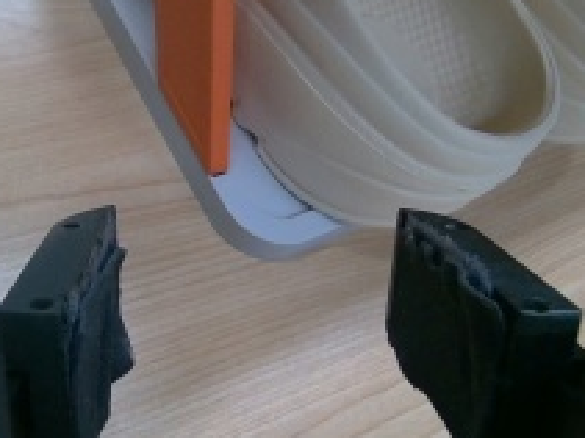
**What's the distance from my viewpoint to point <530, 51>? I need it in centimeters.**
About 20.4 cm

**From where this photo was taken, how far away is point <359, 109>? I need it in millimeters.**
About 172 mm

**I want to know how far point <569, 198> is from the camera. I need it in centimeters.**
About 28.5 cm

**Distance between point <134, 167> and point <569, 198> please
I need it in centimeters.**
About 19.5 cm

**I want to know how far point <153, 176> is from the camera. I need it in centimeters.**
About 19.2 cm

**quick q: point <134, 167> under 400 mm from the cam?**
Yes

